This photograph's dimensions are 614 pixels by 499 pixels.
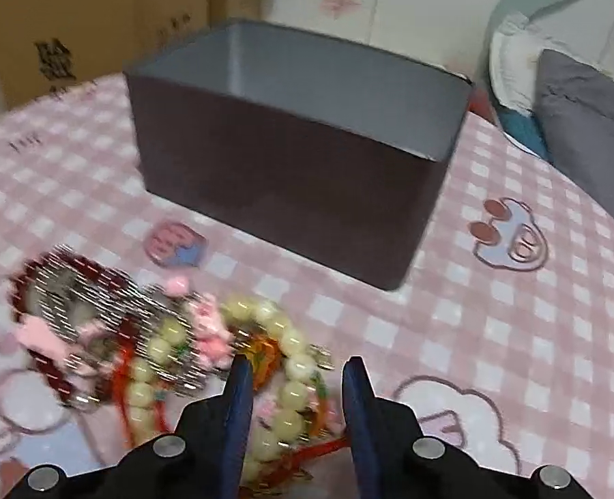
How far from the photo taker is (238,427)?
0.292ft

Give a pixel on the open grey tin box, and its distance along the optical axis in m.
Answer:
[297,147], 0.149 m

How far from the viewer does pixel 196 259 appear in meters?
0.180

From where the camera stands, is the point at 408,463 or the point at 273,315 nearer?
the point at 408,463

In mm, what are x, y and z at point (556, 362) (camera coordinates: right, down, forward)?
(111, 49, 159)

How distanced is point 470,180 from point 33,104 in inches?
12.81

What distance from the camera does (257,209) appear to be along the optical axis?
180 millimetres

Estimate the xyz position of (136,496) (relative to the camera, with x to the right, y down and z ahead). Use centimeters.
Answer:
(-2.9, 4.2, 6.0)

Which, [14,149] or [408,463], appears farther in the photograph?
[14,149]

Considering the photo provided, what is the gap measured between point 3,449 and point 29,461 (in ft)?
0.042

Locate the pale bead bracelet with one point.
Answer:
(290, 366)

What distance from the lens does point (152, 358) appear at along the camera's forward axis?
13.5 centimetres

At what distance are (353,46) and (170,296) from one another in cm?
15.5

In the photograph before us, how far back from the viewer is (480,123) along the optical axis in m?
0.298

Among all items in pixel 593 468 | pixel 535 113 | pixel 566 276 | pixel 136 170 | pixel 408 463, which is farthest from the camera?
pixel 535 113

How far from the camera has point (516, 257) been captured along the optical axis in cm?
20.1

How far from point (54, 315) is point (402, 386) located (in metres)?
0.132

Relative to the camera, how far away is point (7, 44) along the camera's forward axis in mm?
694

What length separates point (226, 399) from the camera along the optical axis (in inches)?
3.67
